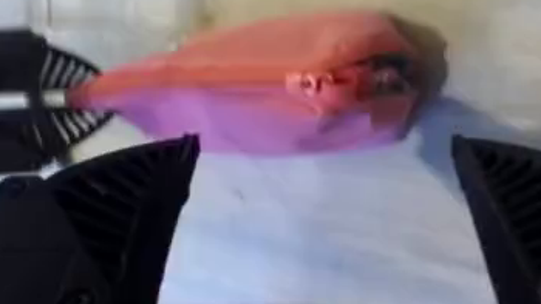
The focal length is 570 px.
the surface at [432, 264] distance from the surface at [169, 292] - 0.235 meters
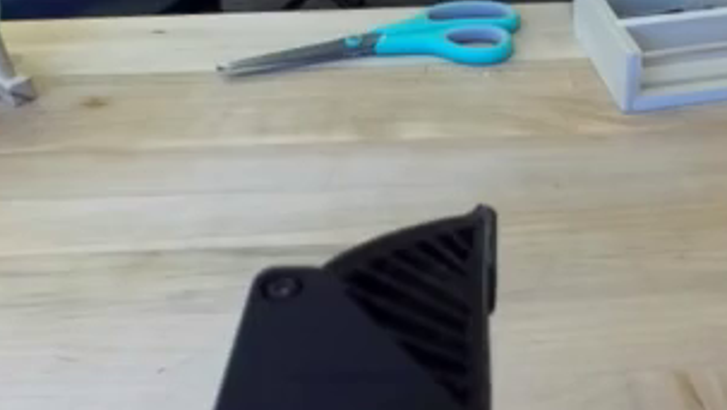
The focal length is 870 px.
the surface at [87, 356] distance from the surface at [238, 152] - 0.148 meters
